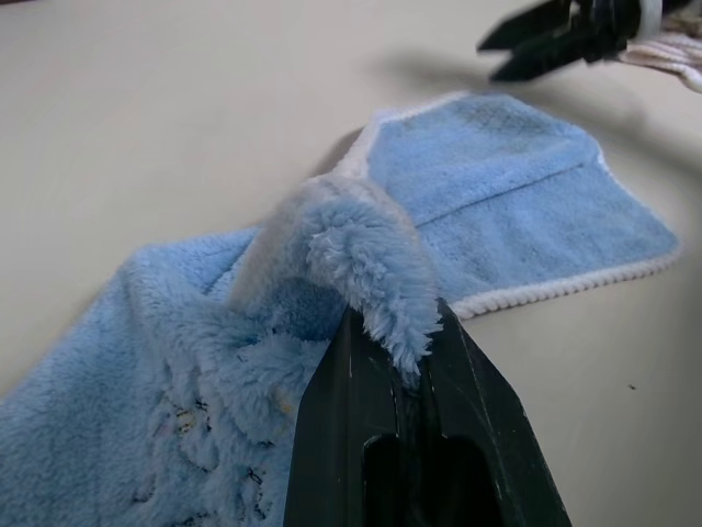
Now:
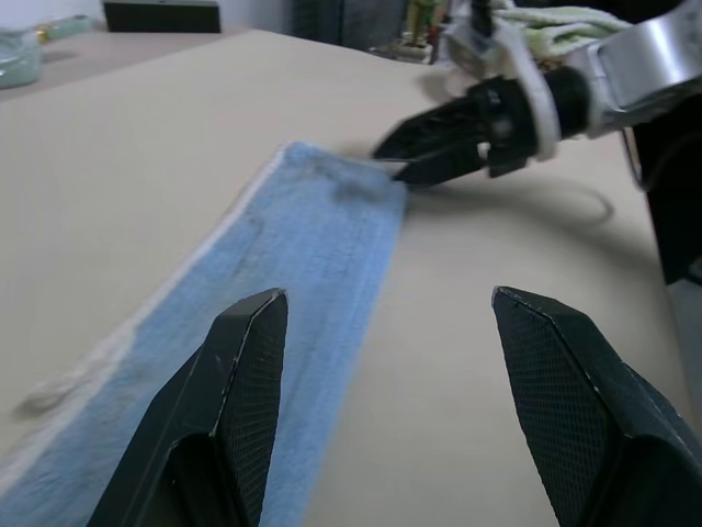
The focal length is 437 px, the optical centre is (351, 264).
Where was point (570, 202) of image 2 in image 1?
[685, 152]
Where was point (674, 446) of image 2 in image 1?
on the gripper
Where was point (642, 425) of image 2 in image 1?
on the gripper
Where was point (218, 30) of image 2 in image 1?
out of view
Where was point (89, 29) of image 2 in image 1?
out of view
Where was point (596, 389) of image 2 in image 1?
on the gripper
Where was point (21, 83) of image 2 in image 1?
out of view
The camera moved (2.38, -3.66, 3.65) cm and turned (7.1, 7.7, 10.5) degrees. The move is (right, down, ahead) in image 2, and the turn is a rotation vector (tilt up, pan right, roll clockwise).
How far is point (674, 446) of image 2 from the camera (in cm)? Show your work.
Match in image 1: it moves with the camera, so can't triangulate
Depth by eye: about 5.6 cm
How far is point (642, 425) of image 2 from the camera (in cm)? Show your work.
Match in image 1: it moves with the camera, so can't triangulate
Depth by eye: about 5.8 cm
